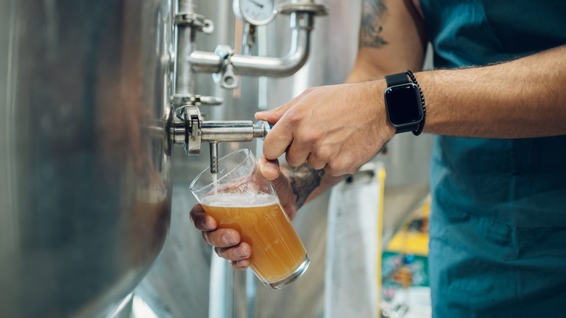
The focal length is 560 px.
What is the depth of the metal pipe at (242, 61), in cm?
105.2
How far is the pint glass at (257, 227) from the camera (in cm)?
65.0
